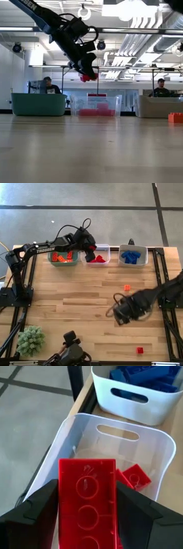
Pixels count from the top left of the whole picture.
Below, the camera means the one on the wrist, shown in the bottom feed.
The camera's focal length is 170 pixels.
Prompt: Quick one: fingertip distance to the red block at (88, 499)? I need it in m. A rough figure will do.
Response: Looks like 0.02m.

